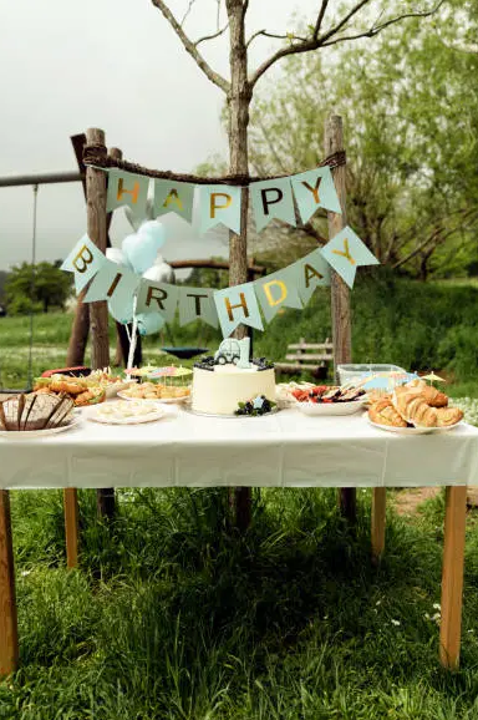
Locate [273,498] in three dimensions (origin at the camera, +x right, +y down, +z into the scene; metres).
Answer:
(0.22, 0.89, 3.76)

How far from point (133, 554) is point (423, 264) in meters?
12.1

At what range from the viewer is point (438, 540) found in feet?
12.0

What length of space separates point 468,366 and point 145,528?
7.81 m

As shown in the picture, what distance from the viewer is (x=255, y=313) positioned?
10.6 feet

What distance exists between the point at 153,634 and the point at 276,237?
11.6 meters

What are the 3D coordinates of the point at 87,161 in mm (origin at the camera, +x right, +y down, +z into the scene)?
(-818, -1073, 3178)

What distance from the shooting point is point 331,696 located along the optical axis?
2.15 metres

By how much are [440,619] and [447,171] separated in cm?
1046

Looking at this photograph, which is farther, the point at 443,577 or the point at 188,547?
the point at 188,547

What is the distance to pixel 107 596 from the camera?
285 cm

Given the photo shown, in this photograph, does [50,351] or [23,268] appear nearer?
[50,351]

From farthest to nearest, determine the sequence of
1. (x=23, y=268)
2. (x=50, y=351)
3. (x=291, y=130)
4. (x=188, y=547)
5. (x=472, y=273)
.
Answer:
(x=23, y=268) > (x=472, y=273) > (x=50, y=351) > (x=291, y=130) > (x=188, y=547)

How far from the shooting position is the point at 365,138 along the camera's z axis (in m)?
11.6

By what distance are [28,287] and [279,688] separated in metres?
60.4

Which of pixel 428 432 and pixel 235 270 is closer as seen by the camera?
pixel 428 432

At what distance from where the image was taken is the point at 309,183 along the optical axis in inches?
133

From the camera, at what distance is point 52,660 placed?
2.34 metres

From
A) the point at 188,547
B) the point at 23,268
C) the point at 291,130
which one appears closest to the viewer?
the point at 188,547

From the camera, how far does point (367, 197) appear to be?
12140mm

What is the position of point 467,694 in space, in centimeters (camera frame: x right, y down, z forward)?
(83, 121, 213)

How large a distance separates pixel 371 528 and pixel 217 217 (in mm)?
1963

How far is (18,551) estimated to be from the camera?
3324mm
